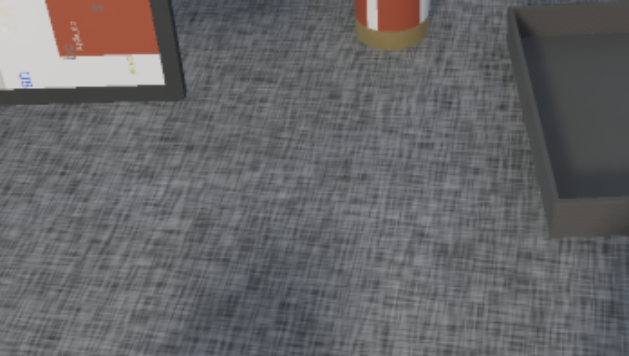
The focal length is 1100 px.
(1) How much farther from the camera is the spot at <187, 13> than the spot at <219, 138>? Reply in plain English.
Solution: The spot at <187, 13> is more remote from the camera than the spot at <219, 138> by 11.2 cm.
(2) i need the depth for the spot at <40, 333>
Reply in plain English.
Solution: Along the camera's viewing axis, the spot at <40, 333> is 57.6 cm out.
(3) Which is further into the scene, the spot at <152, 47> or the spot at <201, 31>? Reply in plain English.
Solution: Comparing how far the spot at <152, 47> and the spot at <201, 31> are from the camera, the farther is the spot at <201, 31>.
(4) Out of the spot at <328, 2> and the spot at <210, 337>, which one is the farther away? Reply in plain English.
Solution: Of the spot at <328, 2> and the spot at <210, 337>, the more distant from the viewpoint is the spot at <328, 2>.
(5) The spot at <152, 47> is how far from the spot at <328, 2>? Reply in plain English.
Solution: The distance of the spot at <328, 2> from the spot at <152, 47> is about 26.7 cm.
